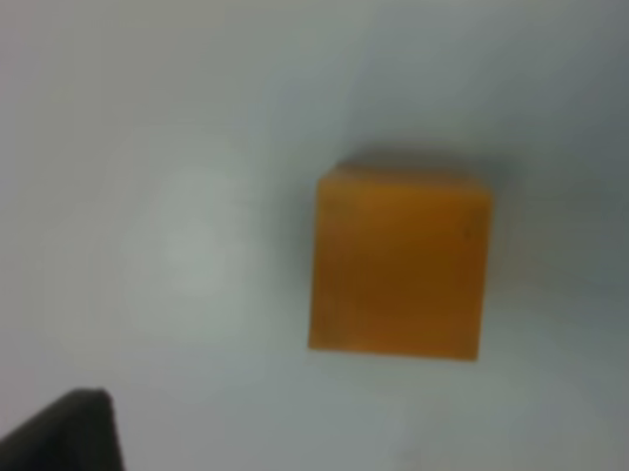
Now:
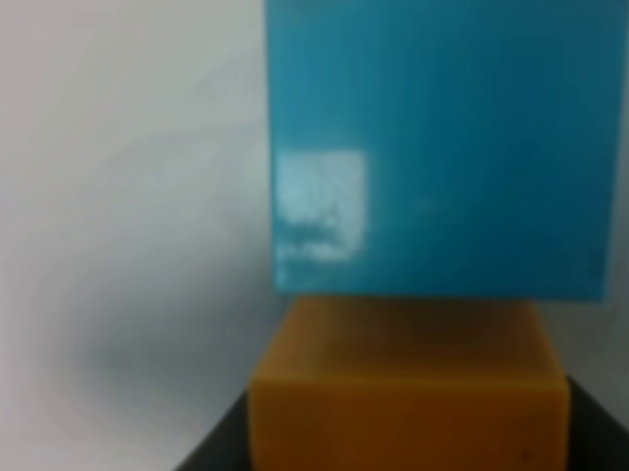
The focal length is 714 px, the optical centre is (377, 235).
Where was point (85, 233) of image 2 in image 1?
out of view
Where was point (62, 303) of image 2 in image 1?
out of view
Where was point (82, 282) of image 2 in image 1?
out of view
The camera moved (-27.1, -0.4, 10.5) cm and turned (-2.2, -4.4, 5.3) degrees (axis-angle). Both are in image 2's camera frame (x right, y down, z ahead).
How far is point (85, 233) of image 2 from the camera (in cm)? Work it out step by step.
Match in image 1: out of view, so can't triangulate
Depth by eye ≈ 14.4 cm
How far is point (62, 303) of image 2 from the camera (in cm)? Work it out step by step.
Match in image 1: out of view, so can't triangulate
Depth by eye ≈ 14.8 cm
